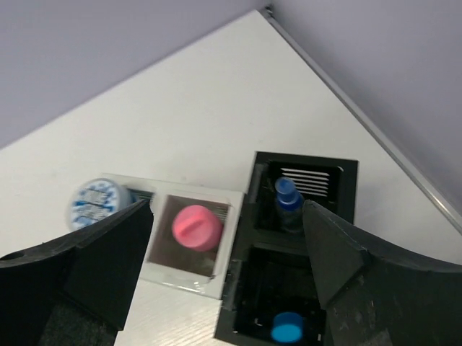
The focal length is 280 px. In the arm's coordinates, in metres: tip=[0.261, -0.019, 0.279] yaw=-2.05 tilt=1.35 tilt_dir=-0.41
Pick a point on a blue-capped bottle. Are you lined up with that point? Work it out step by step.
Blue-capped bottle: at (289, 200)
Going straight down, the gripper lands at: (271, 254)
Gap right in the picture ~ 0.023 m
Gap up in the picture ~ 0.048 m
Picture right, in the arm's axes = (cos(yaw), sin(yaw)) = (cos(-2.05), sin(-2.05)) = (-0.461, -0.887)
Picture up, in the arm's axes = (-sin(yaw), cos(yaw)) = (0.887, -0.461)
Move = gap right * picture right + gap up * picture up = 0.023 * (-0.461, -0.887) + 0.048 * (0.887, -0.461) = (0.032, -0.043) m
Goal = tip + move = (0.261, -0.019) + (0.032, -0.043) = (0.293, -0.062) m
Length of the move = sqrt(0.032**2 + (-0.043)**2) = 0.054 m
Lined up (within 0.02 m)? 0.054 >= 0.02, so no
